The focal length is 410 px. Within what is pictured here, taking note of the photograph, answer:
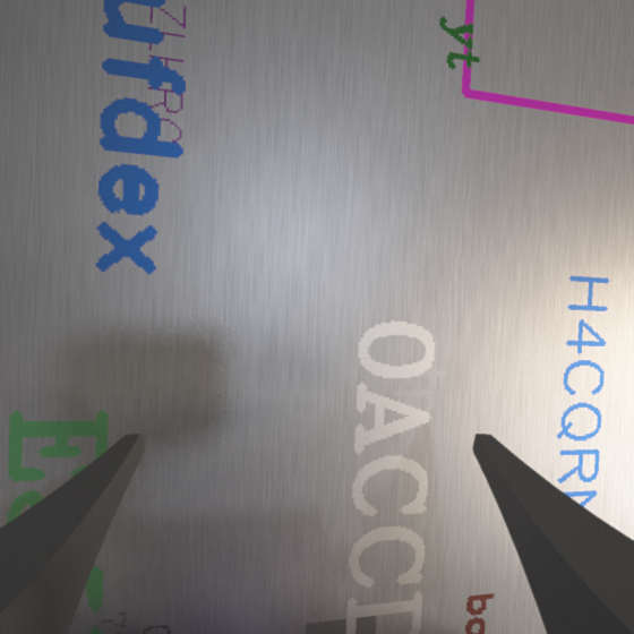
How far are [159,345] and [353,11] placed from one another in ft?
0.369

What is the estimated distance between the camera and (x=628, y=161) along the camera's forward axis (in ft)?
0.461

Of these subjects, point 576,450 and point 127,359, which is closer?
point 127,359

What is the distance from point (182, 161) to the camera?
0.367ft

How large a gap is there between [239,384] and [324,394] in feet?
0.083

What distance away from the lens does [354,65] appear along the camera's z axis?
12.0 centimetres

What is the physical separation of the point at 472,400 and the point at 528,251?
5.2cm

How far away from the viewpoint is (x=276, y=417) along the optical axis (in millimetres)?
119

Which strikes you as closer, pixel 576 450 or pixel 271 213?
pixel 271 213

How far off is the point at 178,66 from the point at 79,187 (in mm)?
42

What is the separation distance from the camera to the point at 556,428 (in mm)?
138

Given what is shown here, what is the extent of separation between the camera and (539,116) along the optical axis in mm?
133

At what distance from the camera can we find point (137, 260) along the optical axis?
0.110 meters

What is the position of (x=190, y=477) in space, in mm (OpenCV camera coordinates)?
(-36, 45, 115)

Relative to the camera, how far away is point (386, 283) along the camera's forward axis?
0.125m

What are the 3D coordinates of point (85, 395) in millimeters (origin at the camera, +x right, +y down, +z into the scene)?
(-62, 21, 109)

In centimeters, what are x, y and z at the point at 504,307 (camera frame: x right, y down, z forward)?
(6.1, -0.3, 13.3)

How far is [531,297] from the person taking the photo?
0.442ft

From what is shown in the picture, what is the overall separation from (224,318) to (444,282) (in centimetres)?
6.9

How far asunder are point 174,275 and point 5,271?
0.041 metres
